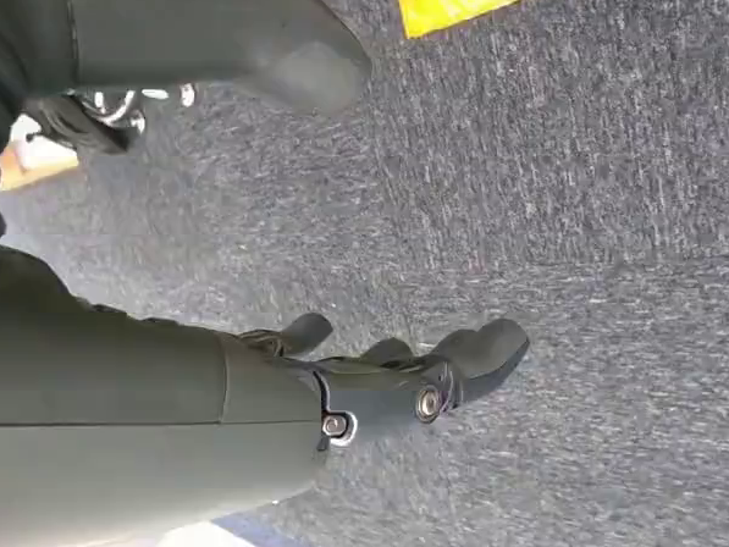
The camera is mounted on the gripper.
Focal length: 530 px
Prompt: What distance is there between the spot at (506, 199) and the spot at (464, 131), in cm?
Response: 10.1

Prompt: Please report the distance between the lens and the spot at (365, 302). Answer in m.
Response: 0.877

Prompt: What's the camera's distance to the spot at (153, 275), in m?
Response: 1.326

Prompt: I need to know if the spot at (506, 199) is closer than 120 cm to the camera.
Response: yes

